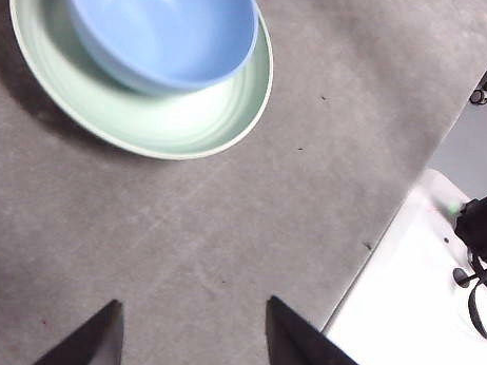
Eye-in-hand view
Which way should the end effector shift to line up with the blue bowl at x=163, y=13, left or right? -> left
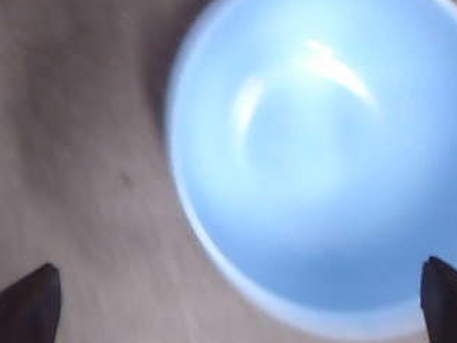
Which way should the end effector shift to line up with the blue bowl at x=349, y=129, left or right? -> right
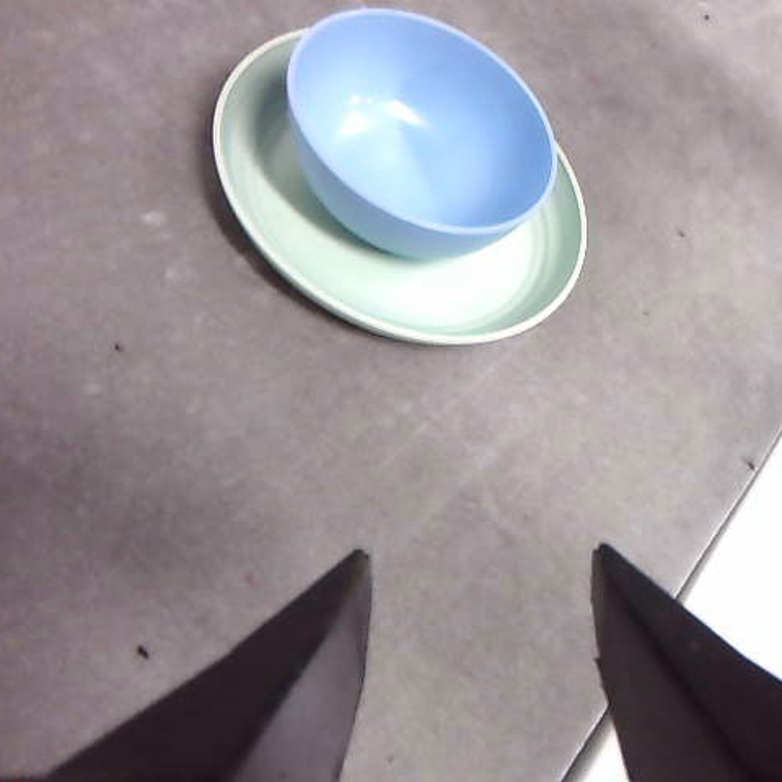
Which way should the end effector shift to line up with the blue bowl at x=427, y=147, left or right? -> left
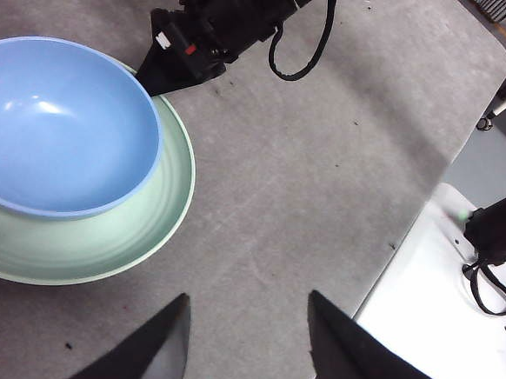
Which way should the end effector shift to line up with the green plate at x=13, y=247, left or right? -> left
